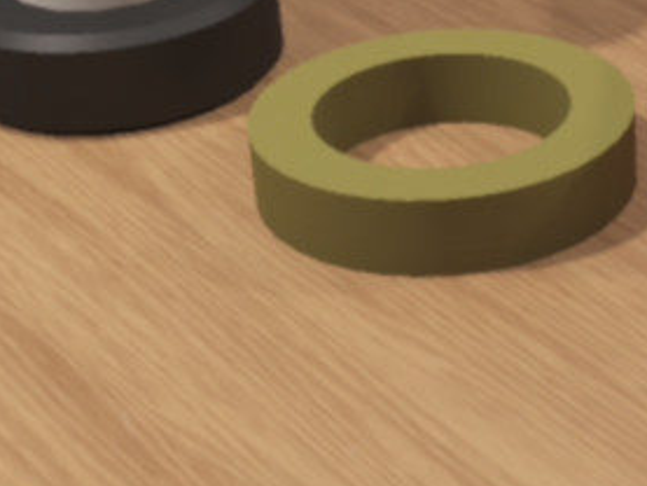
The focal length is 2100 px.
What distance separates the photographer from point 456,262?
0.57 m

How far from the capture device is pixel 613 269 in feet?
1.86

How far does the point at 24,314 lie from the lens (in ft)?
1.89

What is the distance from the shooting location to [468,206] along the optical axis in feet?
1.84
